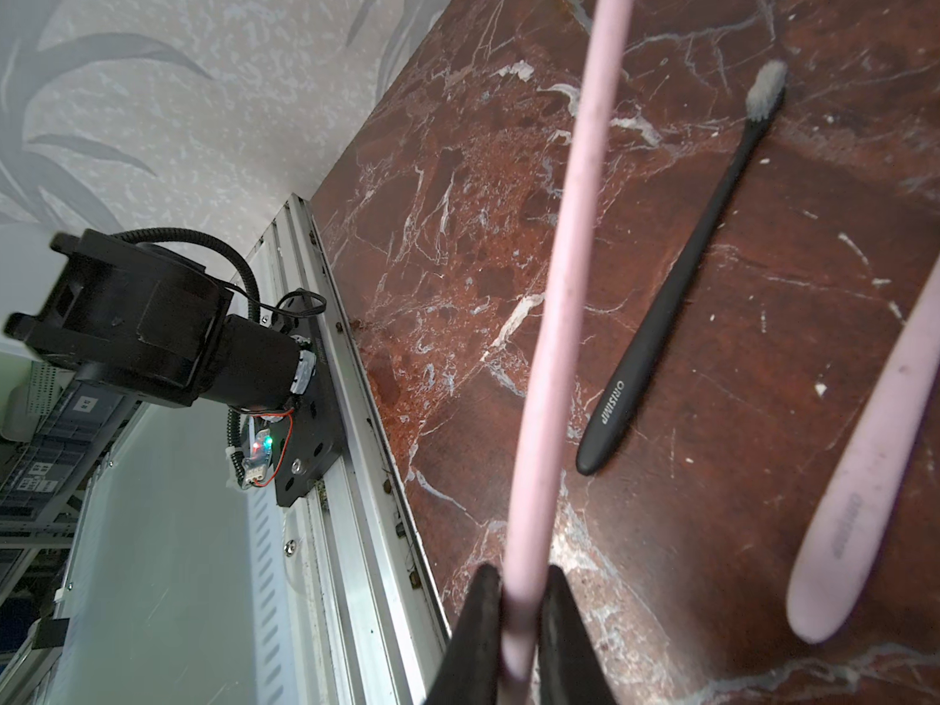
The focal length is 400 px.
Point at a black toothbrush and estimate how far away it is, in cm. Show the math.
Location: (617, 407)
Edge pixels: (584, 474), (783, 63)
Apparent size = √((783 - 584)² + (474 - 63)²) = 457 px
Physical size ≈ 18.3 cm
Depth = focal length · physical size / apparent size = 400 · 18.3 / 457 = 16.0 cm
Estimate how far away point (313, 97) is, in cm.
49.4
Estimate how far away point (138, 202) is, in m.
0.477
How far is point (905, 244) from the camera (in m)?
0.135
